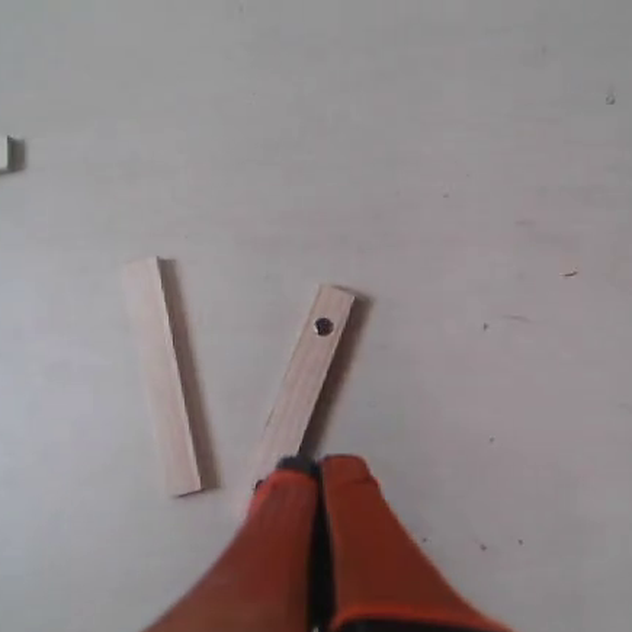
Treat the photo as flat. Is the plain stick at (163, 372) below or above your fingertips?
Above
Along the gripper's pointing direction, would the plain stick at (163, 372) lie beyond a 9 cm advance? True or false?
True
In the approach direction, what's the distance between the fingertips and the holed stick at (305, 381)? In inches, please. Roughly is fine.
7 in
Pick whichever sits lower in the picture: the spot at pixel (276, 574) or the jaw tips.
The spot at pixel (276, 574)
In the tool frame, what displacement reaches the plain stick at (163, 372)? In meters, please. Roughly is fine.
0.07 m to the left, 0.07 m down, 0.20 m forward
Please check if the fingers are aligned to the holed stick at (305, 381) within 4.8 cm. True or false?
False
